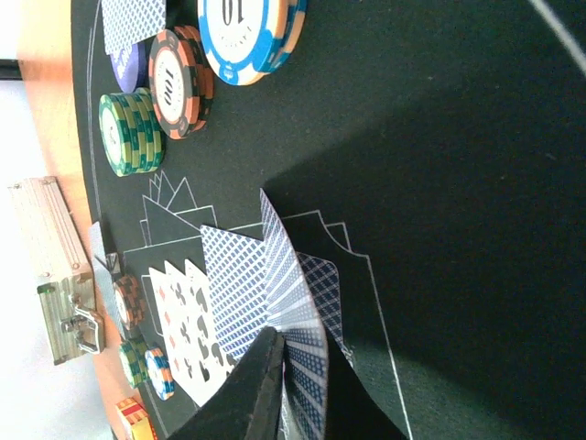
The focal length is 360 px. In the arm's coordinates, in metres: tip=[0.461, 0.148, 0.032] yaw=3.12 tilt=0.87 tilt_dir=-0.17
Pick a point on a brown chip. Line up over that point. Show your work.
Brown chip: at (179, 83)
Spot straight below the gripper: (297, 346)
Gap right in the image ≈ -0.073 m
Gap up in the image ≈ 0.067 m
Image right, in the arm's axes = (cos(yaw), sin(yaw)) = (cos(3.12), sin(3.12)) = (-1.000, 0.022)
Image up, in the arm's axes = (-sin(yaw), cos(yaw)) = (-0.022, -1.000)
Move = gap right × image right + gap up × image up = -0.073 × (-1.000, 0.022) + 0.067 × (-0.022, -1.000) = (0.072, -0.069) m
Target = tip + move = (0.461, 0.148) + (0.072, -0.069) = (0.533, 0.079) m
Distance to move = √(0.072² + (-0.069)²) = 0.100 m
Already lined up (within 0.02 m)? 0.100 ≥ 0.02, so no
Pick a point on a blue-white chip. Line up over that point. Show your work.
Blue-white chip: at (247, 33)
Spot straight below the gripper: (297, 346)
Gap right in the image ≈ -0.027 m
Gap up in the image ≈ 0.078 m
Image right, in the arm's axes = (cos(yaw), sin(yaw)) = (cos(3.12), sin(3.12)) = (-1.000, 0.022)
Image up, in the arm's axes = (-sin(yaw), cos(yaw)) = (-0.022, -1.000)
Move = gap right × image right + gap up × image up = -0.027 × (-1.000, 0.022) + 0.078 × (-0.022, -1.000) = (0.025, -0.079) m
Target = tip + move = (0.461, 0.148) + (0.025, -0.079) = (0.486, 0.069) m
Distance to move = √(0.025² + (-0.079)²) = 0.083 m
Already lined up (within 0.02 m)? 0.083 ≥ 0.02, so no
